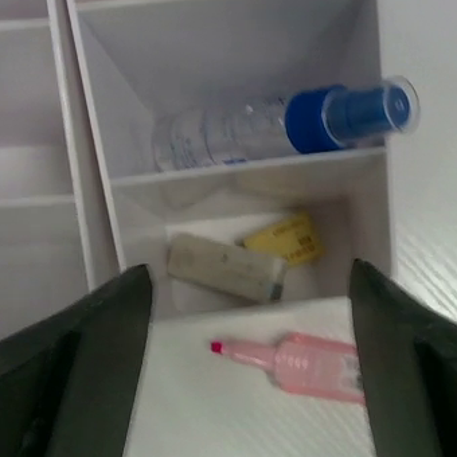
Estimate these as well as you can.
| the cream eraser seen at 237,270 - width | 2.0 centimeters |
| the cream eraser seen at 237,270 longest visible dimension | 5.5 centimeters |
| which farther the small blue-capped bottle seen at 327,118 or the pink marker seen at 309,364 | the pink marker |
